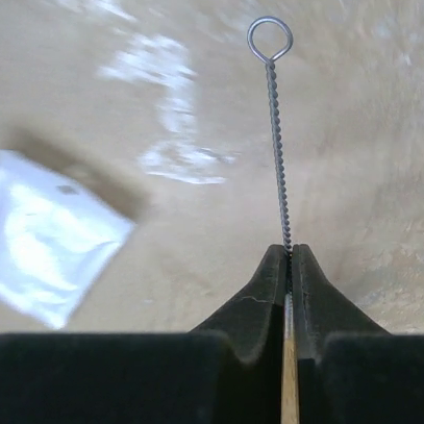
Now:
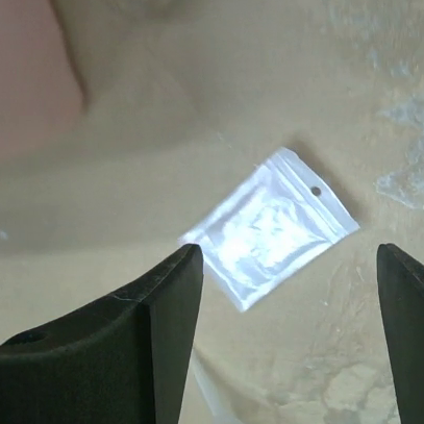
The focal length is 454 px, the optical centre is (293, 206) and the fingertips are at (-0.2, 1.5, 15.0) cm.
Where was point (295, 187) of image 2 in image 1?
[39, 192]
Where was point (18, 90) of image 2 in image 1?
out of view
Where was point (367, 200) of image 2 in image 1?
[139, 185]
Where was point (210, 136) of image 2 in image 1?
out of view
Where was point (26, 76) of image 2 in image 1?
out of view
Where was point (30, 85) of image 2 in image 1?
out of view
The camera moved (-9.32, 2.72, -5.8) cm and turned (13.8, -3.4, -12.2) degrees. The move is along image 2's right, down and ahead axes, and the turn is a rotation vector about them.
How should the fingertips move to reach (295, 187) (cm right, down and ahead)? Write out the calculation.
In image 1: (39, 192)
Lens distortion: small
With the camera's turn undone = (39, 192) rotated by (-13.8, 3.4, 12.2) degrees = (68, 251)
Shift in x = 68 - 295 = -227 px
Pixels from centre = 68 - 293 = -225 px
Depth = (focal length × move right - pixels from centre × move ahead) / shift = (454 × (-9.32) - (-225) × (-5.8)) / (-227) = (-4231.28 - 1305) / (-227) = -5536.28 / (-227) = 24.4 cm
Right of the camera = (x - centre x) × depth / focal length = (295 - 293) × 24.4 / 454 = 0.1 cm
Down from the camera = (y - centre y) × depth / focal length = (187 - 206) × 24.4 / 454 = -1.0 cm
Offset = (right, down, depth) - fingertips = (0.1, -1.0, 24.4) - (-0.2, 1.5, 15.0) = (0.3, -2.5, 9.4) cm
Between the fingers? no
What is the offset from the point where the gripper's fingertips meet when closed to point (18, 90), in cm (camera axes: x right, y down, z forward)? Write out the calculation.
In image 1: out of view, so can't triangulate
Depth ≈ 20.2 cm
Right of the camera ≈ -12.4 cm
Down from the camera ≈ -5.2 cm
Offset = (right, down, depth) - fingertips = (-12.4, -5.2, 20.2) - (-0.2, 1.5, 15.0) = (-12.2, -6.7, 5.2) cm
Between the fingers? no
